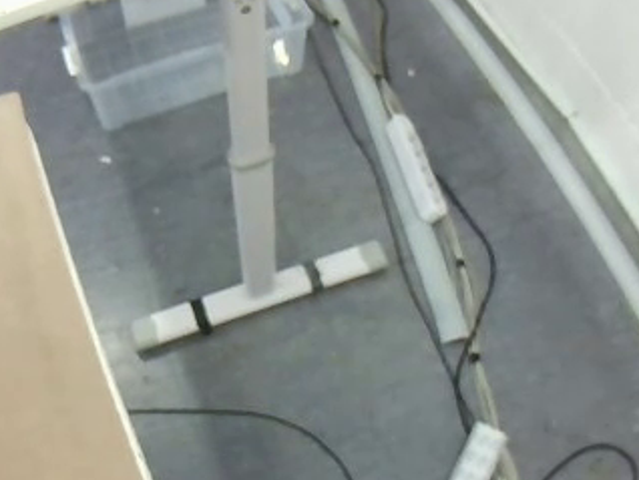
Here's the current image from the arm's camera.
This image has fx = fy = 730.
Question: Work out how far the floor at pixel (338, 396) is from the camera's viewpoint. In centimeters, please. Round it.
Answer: 130 cm

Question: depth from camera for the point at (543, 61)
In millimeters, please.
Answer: 1581 mm

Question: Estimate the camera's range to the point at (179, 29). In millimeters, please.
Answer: 1740 mm

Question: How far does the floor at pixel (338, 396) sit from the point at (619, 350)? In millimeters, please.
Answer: 569 mm

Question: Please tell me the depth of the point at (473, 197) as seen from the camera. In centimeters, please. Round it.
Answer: 152 cm

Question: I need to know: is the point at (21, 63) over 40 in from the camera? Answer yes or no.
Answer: yes

